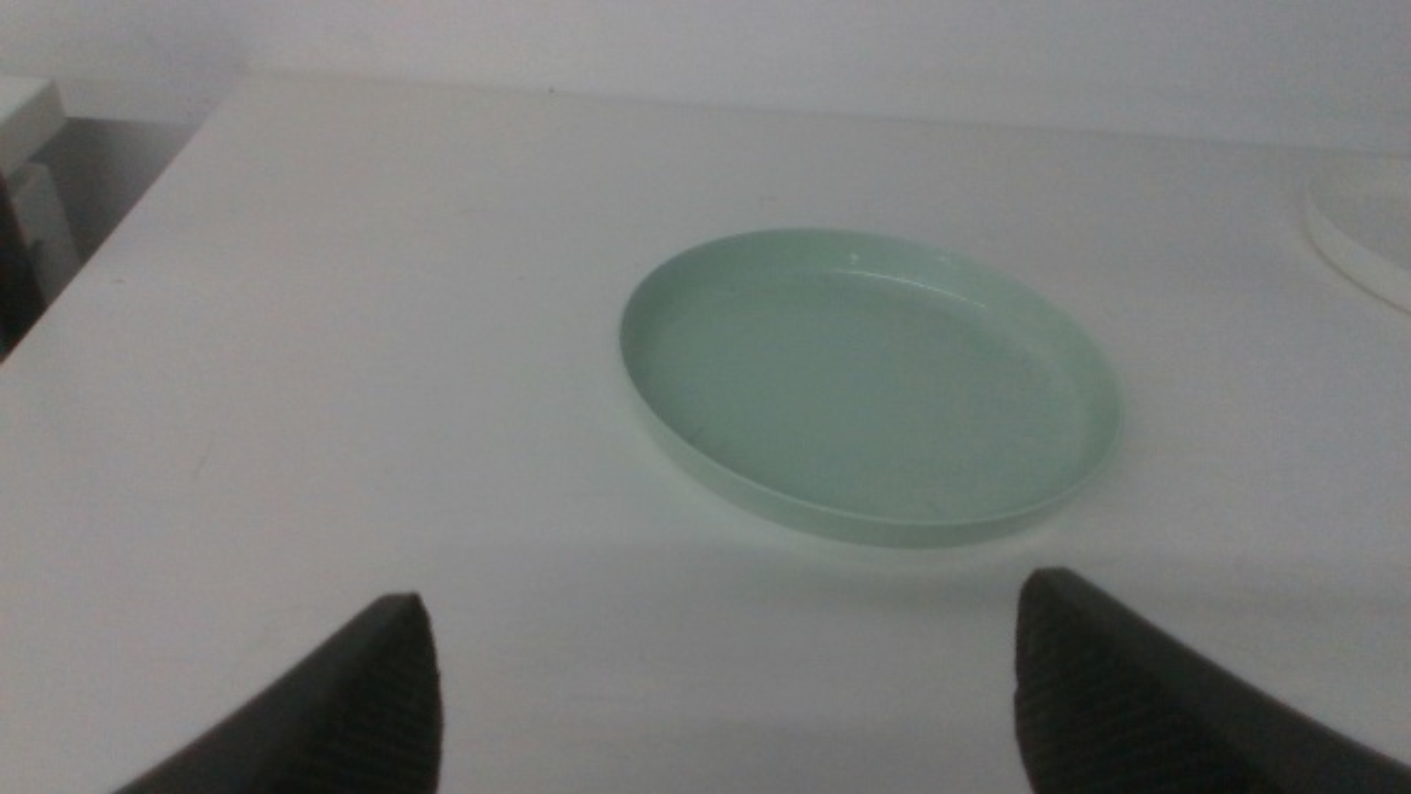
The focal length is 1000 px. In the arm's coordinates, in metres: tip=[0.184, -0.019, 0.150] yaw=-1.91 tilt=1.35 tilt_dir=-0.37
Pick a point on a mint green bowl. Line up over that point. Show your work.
Mint green bowl: at (869, 380)
Where the gripper would land: below the image
Gap right in the image ≈ 0.073 m
Gap up in the image ≈ 0.236 m
Image right, in the arm's axes = (cos(yaw), sin(yaw)) = (cos(-1.91), sin(-1.91)) = (-0.333, -0.943)
Image up, in the arm's axes = (-sin(yaw), cos(yaw)) = (0.943, -0.333)
Move = gap right * image right + gap up * image up = 0.073 * (-0.333, -0.943) + 0.236 * (0.943, -0.333) = (0.198, -0.147) m
Target = tip + move = (0.184, -0.019) + (0.198, -0.147) = (0.382, -0.166) m
Distance to move = sqrt(0.198^2 + (-0.147)^2) = 0.247 m
Lined up before the move (within 0.02 m)? 0.247 >= 0.02, so no
